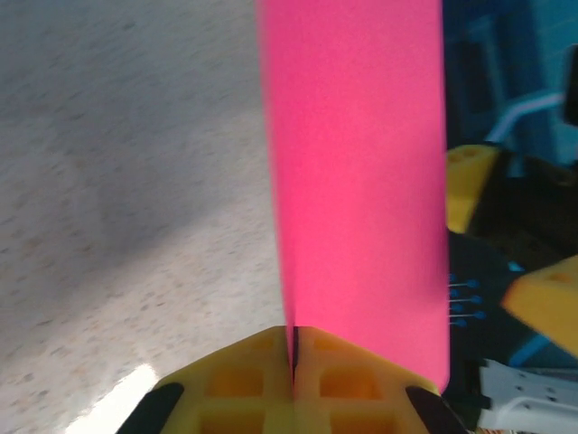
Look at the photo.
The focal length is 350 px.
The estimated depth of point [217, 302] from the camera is 292 mm.
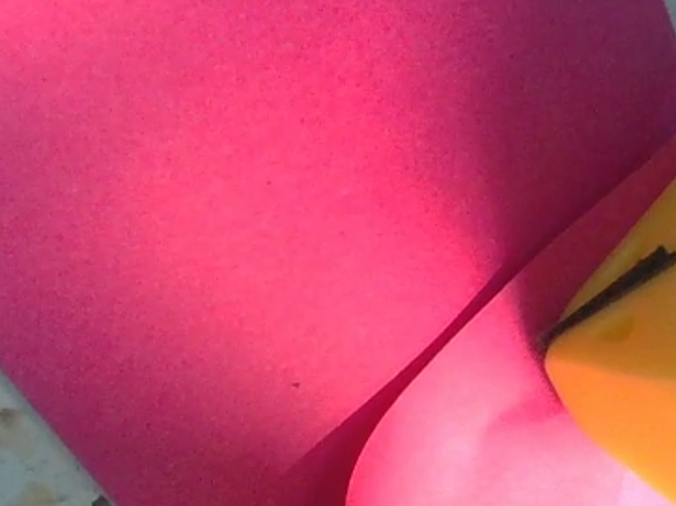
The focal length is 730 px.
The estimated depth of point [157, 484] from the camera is 81 mm.
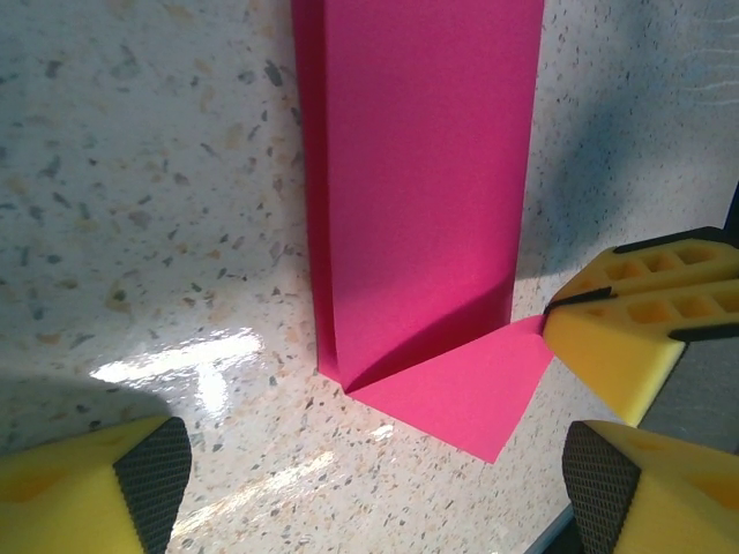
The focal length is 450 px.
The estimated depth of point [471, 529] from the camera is 222 mm.
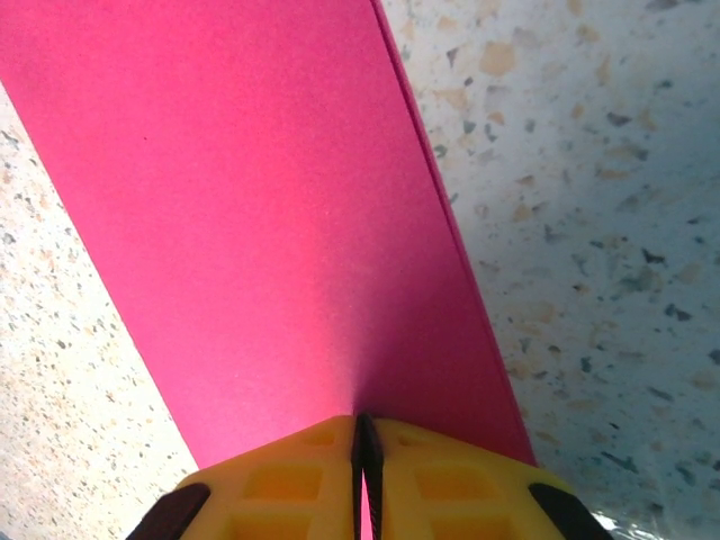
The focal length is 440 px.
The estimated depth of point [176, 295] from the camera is 104 mm.
